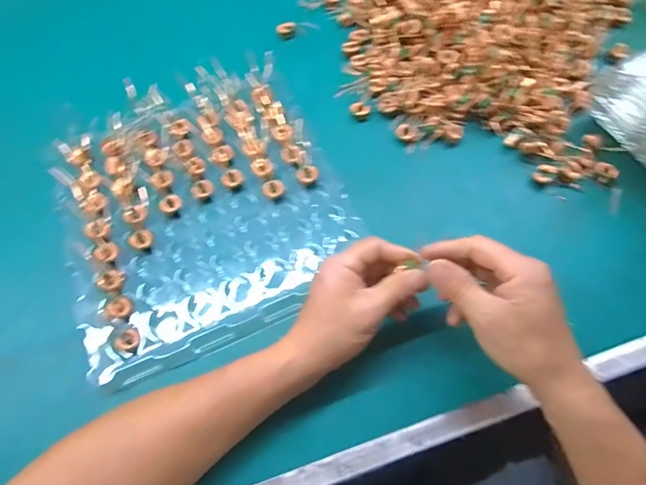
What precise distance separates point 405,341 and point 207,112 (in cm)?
33.8

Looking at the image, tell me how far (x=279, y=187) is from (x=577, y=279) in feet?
1.033

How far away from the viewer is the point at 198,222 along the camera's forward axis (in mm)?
417

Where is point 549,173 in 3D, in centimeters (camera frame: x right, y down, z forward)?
(24.5, -7.5, 41.8)

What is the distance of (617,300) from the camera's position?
1.196ft

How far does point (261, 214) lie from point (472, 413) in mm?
276

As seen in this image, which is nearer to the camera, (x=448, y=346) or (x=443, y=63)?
(x=448, y=346)

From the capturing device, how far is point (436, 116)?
1.444 feet

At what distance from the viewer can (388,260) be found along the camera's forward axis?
0.335 metres

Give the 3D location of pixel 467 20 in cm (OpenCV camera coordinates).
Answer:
(16.9, -26.0, 45.2)

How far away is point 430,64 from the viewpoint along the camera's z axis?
17.99 inches

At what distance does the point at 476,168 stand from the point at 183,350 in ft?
1.196

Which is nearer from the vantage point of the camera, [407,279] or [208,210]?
[407,279]

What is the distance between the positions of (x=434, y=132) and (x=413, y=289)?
0.708 feet

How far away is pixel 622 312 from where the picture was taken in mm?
358

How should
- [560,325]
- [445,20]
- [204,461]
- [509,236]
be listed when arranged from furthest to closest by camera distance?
[445,20], [509,236], [204,461], [560,325]

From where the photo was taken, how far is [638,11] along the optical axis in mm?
515

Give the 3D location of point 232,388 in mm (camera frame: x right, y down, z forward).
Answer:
(-69, 112, 295)

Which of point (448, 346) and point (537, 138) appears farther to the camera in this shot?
point (537, 138)

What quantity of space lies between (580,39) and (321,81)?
0.324m

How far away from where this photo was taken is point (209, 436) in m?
0.287

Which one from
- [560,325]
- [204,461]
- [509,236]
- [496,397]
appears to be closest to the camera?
[560,325]

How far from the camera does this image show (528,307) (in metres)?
0.265
